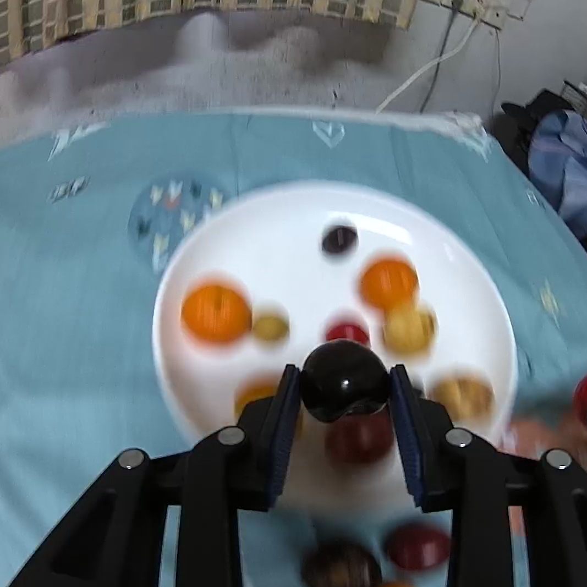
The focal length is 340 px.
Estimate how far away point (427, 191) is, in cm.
36.2
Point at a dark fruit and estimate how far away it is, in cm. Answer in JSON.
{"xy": [344, 378], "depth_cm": 10.8}
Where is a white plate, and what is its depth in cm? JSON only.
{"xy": [265, 241], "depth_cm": 26.3}
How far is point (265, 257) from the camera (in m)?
0.259
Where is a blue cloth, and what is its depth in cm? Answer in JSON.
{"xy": [63, 398], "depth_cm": 15.9}
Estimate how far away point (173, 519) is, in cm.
14.2
